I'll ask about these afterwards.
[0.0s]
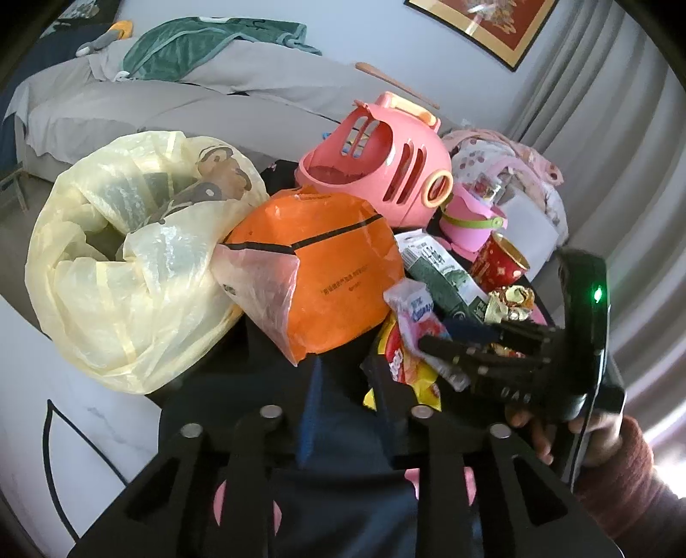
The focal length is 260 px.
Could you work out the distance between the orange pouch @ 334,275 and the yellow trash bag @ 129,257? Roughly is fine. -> 14 cm.
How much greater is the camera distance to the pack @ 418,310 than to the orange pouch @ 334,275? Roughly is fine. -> 4 cm.
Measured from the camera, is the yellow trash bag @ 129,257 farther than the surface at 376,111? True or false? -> False.
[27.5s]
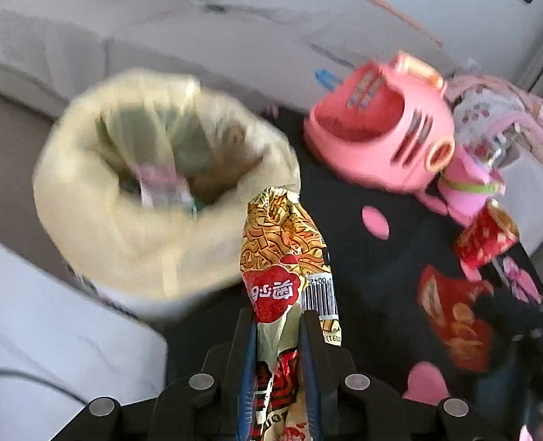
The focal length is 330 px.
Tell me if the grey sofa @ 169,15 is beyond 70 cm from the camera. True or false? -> True.
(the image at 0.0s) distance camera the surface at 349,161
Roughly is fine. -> 39 cm.
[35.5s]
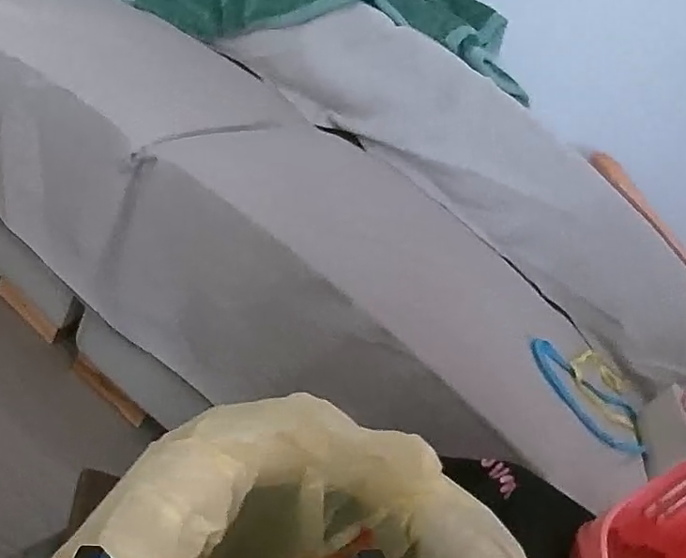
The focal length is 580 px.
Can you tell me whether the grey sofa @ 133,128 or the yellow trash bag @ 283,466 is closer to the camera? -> The yellow trash bag.
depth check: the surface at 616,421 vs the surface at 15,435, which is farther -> The surface at 616,421.
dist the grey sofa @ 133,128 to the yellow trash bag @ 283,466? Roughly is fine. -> 60 cm.
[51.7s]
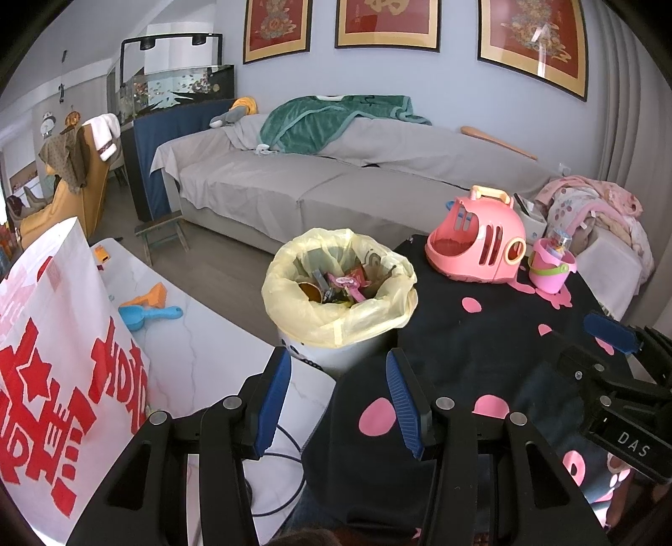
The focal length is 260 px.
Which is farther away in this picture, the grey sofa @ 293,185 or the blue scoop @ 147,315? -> The grey sofa.
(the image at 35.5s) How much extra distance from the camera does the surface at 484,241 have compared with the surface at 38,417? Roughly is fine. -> 40 cm.
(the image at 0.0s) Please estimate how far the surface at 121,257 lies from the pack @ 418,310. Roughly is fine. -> 23 cm.
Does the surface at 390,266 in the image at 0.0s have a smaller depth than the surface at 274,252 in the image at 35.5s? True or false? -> True.
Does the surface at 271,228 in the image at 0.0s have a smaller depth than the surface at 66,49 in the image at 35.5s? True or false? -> True.
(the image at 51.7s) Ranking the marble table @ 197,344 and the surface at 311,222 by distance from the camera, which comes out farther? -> The surface at 311,222.
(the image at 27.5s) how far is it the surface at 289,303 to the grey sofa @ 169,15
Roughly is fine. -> 109 cm.
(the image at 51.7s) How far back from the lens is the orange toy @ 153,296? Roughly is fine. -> 49 cm.
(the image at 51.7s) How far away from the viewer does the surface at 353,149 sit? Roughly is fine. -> 134 cm.
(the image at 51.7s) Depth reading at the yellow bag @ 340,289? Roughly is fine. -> 45 cm.
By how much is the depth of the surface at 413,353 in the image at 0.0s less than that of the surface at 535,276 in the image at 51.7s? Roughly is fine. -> 24 cm.
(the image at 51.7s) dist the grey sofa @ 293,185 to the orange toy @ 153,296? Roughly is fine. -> 78 cm.
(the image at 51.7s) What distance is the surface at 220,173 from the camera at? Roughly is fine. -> 121 cm.
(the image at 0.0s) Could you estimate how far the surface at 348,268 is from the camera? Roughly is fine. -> 19 cm.
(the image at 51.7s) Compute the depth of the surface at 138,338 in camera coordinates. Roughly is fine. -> 42 cm.
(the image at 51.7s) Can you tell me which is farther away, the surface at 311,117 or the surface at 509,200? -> The surface at 311,117.
